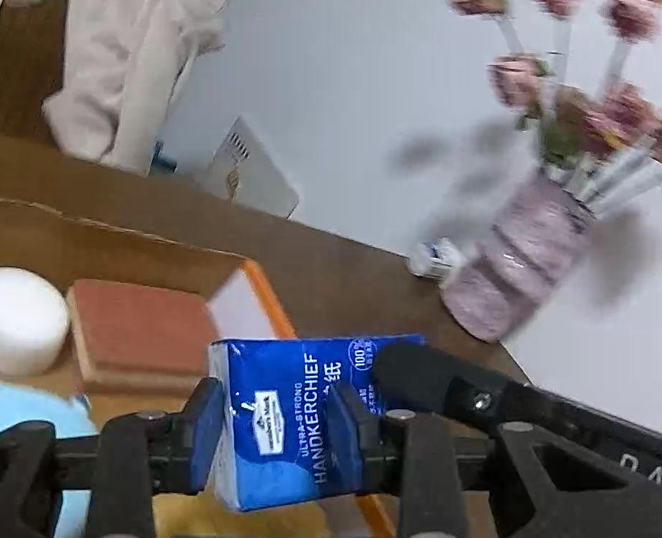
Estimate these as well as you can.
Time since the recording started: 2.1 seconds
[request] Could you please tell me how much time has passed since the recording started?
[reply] 2.1 seconds.
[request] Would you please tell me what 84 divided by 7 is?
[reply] 12.
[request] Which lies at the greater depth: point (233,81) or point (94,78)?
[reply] point (233,81)
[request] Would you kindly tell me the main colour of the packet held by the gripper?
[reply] The packet is mainly blue.
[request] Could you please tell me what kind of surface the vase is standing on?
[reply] A brown tabletop.
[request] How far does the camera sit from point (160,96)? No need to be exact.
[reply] about 928 millimetres
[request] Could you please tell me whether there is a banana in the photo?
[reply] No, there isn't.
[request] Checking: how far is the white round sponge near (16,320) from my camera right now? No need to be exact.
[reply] about 253 millimetres
